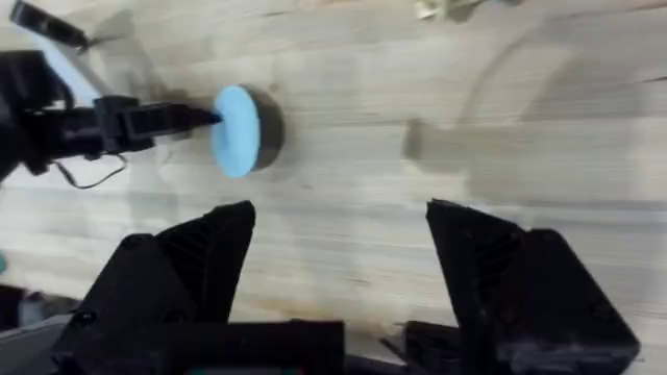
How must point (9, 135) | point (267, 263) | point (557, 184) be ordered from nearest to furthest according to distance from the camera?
1. point (557, 184)
2. point (9, 135)
3. point (267, 263)

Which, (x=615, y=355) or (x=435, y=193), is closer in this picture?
(x=615, y=355)

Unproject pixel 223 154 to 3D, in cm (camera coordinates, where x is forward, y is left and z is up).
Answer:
(50.2, 15.1, 3.6)

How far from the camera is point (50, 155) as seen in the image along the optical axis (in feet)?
1.502

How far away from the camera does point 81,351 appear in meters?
0.110

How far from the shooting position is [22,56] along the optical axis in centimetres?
42.4

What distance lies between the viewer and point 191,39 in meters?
0.499

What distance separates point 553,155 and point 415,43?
7.05 inches

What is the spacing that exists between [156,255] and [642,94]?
0.403m

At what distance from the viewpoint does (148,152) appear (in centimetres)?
57.5

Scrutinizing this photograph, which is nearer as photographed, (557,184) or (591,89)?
(591,89)

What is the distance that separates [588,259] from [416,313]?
19.7cm

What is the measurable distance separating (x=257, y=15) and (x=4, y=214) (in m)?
0.706

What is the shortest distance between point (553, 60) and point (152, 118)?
0.429 meters

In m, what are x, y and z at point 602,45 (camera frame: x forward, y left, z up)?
(0.340, -0.237, 0.123)

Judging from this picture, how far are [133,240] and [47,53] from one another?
402 millimetres

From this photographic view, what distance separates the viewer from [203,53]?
1.631 ft

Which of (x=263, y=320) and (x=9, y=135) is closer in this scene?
(x=9, y=135)

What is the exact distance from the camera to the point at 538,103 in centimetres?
36.9

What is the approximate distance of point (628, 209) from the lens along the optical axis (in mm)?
361

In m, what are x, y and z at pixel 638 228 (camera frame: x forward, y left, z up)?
(0.361, -0.285, -0.044)

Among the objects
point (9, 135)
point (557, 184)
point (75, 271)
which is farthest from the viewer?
point (75, 271)

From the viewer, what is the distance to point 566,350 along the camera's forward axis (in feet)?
0.356
